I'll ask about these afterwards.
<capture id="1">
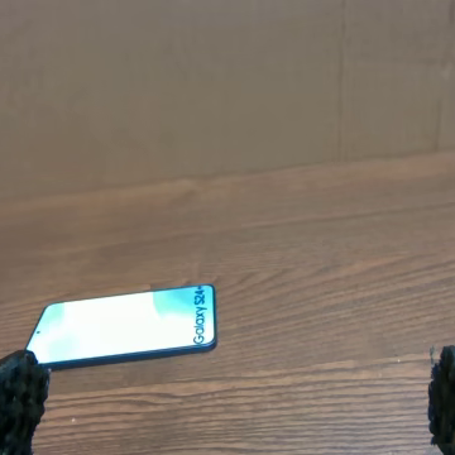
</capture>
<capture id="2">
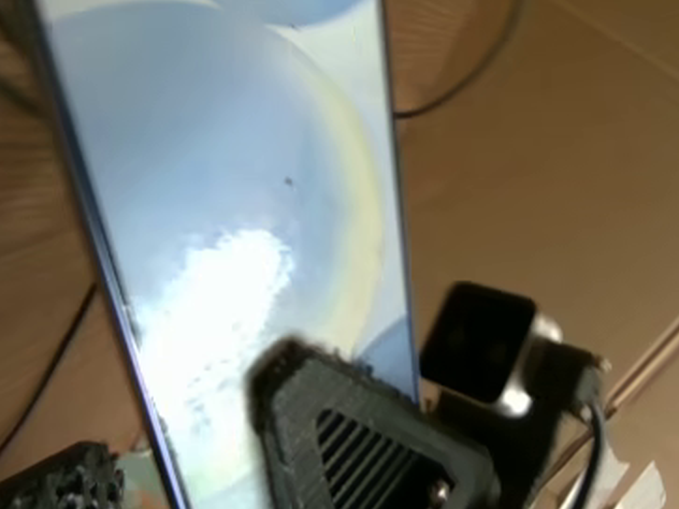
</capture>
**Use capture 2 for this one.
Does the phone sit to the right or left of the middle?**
left

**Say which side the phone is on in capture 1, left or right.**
left

